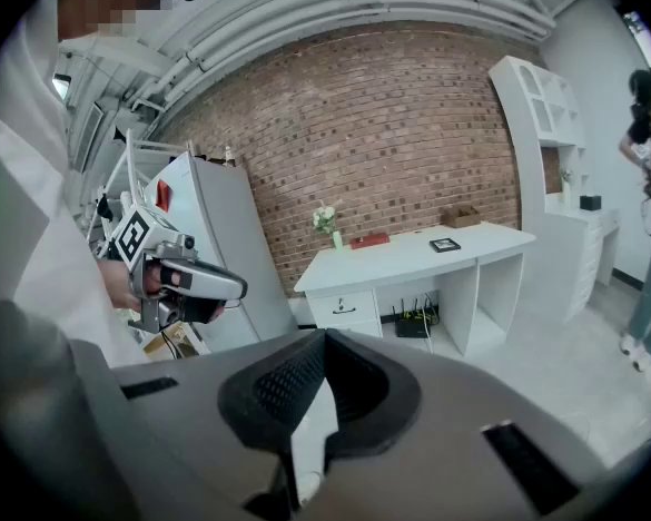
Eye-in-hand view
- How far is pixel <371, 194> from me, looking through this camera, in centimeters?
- Around 109.6 centimeters.
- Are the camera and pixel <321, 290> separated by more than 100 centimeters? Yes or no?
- no
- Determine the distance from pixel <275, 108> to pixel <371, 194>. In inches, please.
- Roughly 38.8 inches in a straight line.
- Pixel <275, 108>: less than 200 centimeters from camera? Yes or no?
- yes
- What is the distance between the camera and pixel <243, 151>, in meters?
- 1.124 meters or so.
